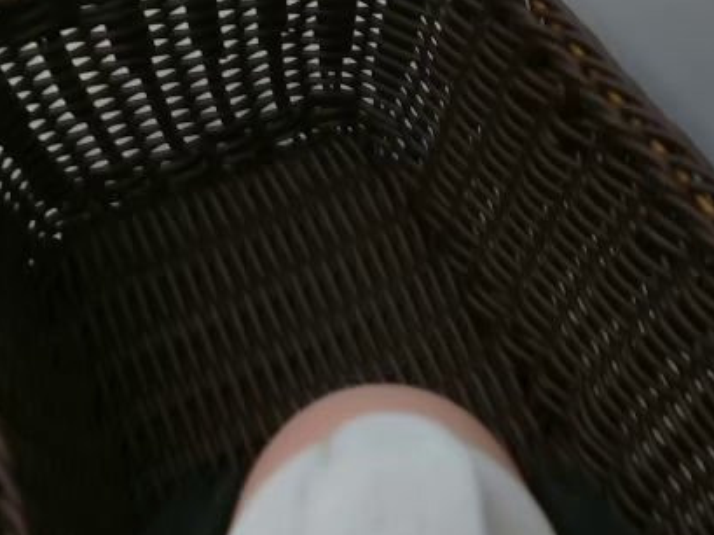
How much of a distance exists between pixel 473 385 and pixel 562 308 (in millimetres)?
43

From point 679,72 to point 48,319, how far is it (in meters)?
0.21

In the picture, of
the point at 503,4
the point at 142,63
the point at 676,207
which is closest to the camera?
the point at 676,207

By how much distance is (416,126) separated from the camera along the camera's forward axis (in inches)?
14.33

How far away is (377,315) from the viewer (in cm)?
35.1

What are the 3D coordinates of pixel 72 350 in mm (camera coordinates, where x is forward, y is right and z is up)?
(334, -90, -26)

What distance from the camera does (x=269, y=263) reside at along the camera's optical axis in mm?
361

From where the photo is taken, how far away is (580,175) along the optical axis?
11.44 inches

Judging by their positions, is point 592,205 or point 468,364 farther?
point 468,364

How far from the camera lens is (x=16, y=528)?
21.2 centimetres

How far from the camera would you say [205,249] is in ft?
1.19

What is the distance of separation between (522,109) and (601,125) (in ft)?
0.12

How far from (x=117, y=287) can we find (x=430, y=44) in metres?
0.13

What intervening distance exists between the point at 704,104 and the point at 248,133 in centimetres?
15.5

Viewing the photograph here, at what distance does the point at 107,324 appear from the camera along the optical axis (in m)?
0.34

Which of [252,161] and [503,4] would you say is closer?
[503,4]

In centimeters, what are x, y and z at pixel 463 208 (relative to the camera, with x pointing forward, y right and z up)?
(34.6, 3.5, 1.9)

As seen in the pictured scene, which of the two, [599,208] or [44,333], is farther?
[44,333]

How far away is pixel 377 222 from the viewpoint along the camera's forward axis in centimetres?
37.0

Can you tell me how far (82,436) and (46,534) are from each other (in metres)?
0.08

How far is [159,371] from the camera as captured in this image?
33.8cm

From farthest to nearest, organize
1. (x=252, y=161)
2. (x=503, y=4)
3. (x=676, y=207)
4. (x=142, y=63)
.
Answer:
(x=252, y=161), (x=142, y=63), (x=503, y=4), (x=676, y=207)

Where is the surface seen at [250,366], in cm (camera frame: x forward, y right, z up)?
(33.9, -3.4, -3.2)
